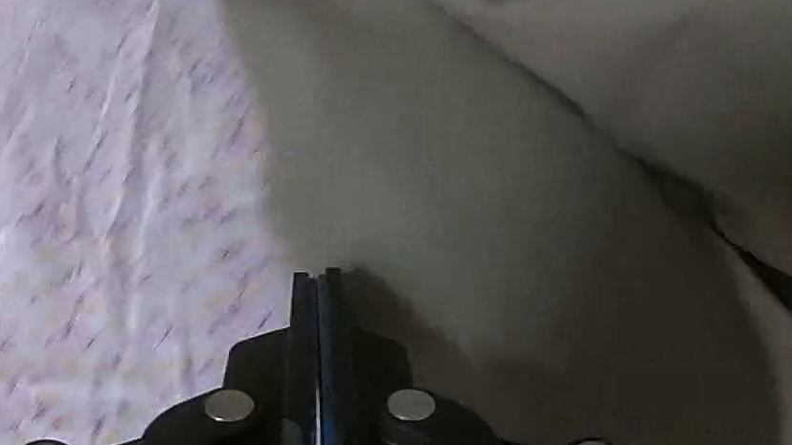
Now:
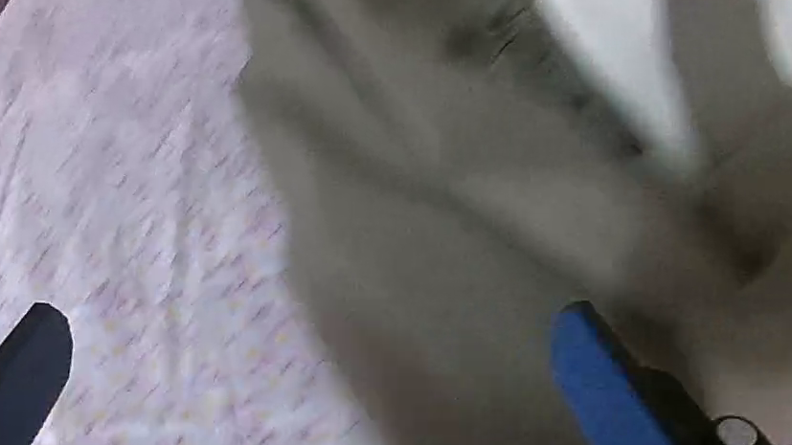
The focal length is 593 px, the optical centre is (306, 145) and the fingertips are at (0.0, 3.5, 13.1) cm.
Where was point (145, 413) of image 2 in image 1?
[81, 371]
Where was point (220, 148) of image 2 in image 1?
[190, 53]
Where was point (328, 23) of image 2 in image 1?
out of view
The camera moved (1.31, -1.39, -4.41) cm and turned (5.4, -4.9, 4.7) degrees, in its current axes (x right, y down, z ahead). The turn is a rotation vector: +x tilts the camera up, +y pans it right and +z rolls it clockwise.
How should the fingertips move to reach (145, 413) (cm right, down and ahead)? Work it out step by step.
Match in image 1: (81, 371)
Lens distortion: too large to triangulate
Depth by eye ≈ 19.8 cm
Right of the camera ≈ -6.0 cm
Down from the camera ≈ 10.0 cm
Offset = (right, down, depth) − fingertips = (-6.0, 10.0, 19.8) − (0.0, 3.5, 13.1) = (-6.0, 6.5, 6.7) cm
Is that point where the fingertips would close? no
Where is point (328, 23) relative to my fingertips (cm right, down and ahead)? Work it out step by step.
Match in image 1: out of view, so can't triangulate
Depth by eye ≈ 24.4 cm
Right of the camera = (x − centre x) × depth / focal length = (328 − 306) × 24.4 / 593 = 0.9 cm
Down from the camera = (y − centre y) × depth / focal length = (23 − 145) × 24.4 / 593 = -5.0 cm
Offset = (right, down, depth) − fingertips = (0.9, -5.0, 24.4) − (0.0, 3.5, 13.1) = (0.9, -8.5, 11.3) cm
Is that point where the fingertips would close? no
